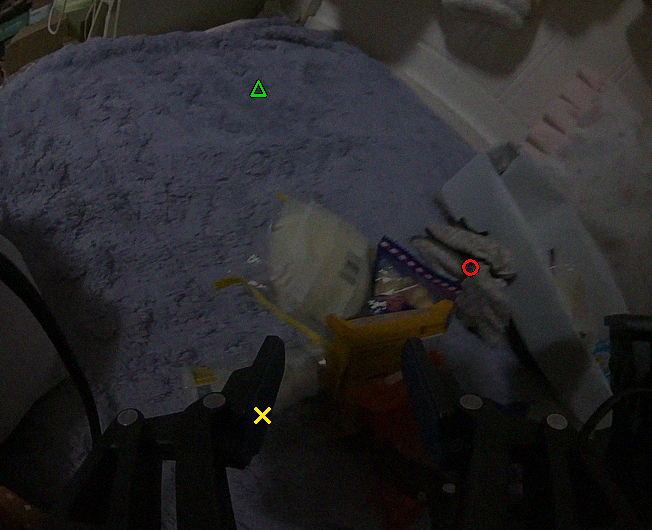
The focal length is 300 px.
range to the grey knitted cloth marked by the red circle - 0.214 meters
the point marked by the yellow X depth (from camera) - 0.084 meters
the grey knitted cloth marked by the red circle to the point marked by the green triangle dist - 0.286 meters
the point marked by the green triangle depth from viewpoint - 0.289 meters
